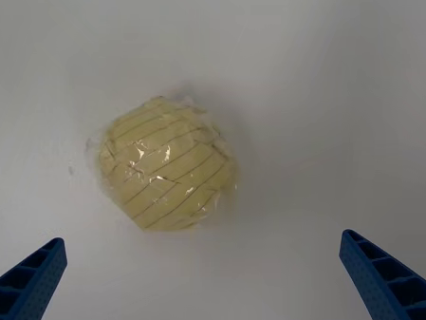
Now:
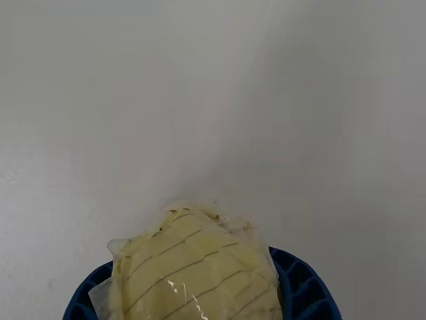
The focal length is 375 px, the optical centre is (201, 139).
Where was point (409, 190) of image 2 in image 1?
[349, 66]
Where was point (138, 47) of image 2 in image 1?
out of view
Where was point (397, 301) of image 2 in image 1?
[352, 164]
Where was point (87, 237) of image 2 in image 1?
[79, 144]
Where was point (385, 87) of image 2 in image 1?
out of view
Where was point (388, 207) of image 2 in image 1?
[332, 84]
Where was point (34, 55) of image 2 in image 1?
[14, 11]
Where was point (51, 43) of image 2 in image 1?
out of view
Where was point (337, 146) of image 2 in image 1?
[275, 39]
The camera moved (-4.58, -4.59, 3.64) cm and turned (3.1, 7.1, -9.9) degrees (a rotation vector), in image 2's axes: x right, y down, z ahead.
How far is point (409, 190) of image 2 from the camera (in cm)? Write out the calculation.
Match in image 1: (349, 66)
Lens distortion: small
Without the rotation = (349, 66) rotated by (-3.1, -7.1, 9.9) degrees = (305, 111)
Shift in x = 305 - 409 = -104 px
Pixels from centre = 305 - 201 = 104 px
Depth = (focal length × move right - pixels from centre × move ahead) / shift = (375 × (-4.58) - 104 × 3.64) / (-104) = (-1717.5 - 378.56) / (-104) = -2096.06 / (-104) = 20.2 cm
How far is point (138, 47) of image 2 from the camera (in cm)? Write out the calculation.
Match in image 1: out of view, so can't triangulate
Estimated depth ≈ 18.1 cm
